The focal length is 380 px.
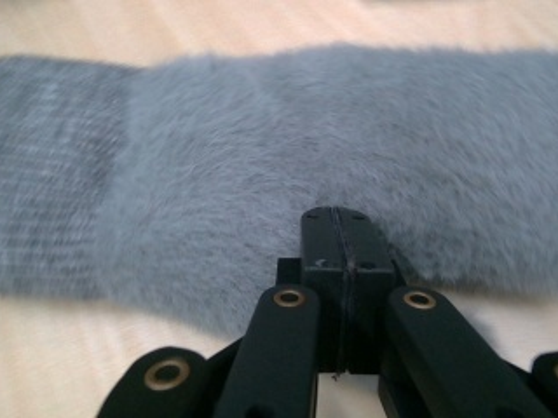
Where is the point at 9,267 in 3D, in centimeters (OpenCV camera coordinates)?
(-8.9, 1.9, 12.8)

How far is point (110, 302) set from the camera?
11.6cm

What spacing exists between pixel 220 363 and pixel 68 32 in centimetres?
18.1

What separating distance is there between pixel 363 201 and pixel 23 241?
0.109 m

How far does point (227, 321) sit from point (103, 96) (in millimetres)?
112

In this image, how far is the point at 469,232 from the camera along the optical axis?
0.346ft

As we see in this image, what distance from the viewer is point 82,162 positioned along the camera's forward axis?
139 mm

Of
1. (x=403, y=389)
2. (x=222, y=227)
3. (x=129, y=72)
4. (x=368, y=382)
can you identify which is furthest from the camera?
(x=129, y=72)

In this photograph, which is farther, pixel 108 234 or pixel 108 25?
pixel 108 25

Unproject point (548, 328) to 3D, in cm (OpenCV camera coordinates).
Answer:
(8.3, 3.7, 11.2)

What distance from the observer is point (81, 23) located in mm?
181

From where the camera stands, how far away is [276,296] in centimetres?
7.5

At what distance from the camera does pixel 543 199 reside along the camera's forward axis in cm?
10.6

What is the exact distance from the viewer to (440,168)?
0.379ft

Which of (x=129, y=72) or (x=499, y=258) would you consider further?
(x=129, y=72)

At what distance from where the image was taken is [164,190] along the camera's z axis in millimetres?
128

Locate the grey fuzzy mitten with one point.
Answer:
(379, 148)

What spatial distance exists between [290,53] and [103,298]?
0.385 ft
